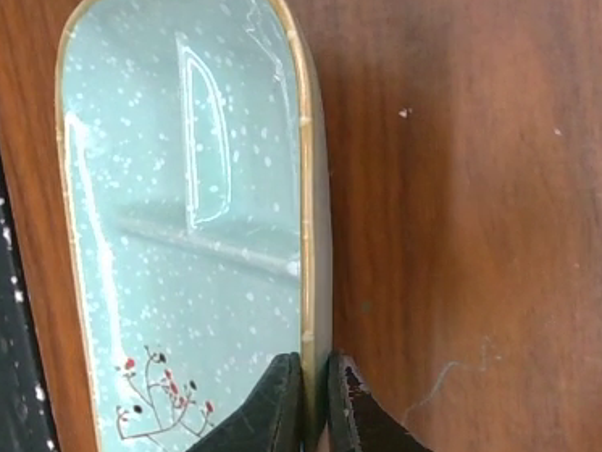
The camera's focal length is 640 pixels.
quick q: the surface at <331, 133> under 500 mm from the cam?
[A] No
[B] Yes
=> [B]
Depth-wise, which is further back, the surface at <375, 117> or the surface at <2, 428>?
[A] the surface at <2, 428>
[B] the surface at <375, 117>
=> [A]
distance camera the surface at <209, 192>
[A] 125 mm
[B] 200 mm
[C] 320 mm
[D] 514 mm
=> [B]
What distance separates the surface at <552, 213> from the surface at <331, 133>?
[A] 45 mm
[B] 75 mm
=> [B]
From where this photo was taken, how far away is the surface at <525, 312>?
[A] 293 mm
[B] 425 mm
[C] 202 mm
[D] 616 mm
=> [C]
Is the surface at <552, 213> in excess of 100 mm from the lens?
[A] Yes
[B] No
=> [A]
